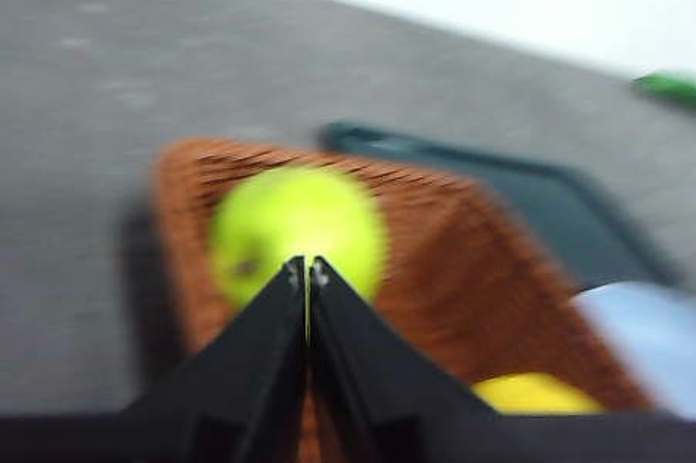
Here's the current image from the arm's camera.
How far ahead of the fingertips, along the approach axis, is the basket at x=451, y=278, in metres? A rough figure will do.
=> Still 0.21 m.
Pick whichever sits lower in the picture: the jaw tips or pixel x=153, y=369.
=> Pixel x=153, y=369 is lower in the picture.
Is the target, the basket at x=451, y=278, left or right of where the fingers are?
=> Right.
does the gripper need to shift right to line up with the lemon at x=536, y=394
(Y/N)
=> Y
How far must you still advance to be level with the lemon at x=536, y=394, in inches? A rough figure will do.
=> It's 4 in.
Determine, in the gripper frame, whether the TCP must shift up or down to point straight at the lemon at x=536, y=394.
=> In the gripper's frame, the vertical direction toward the lemon at x=536, y=394 is down.
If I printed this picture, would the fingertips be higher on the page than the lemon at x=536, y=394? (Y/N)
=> Y.
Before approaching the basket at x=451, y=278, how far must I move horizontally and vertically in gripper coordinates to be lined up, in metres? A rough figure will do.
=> It's 0.08 m to the right and 0.13 m down.
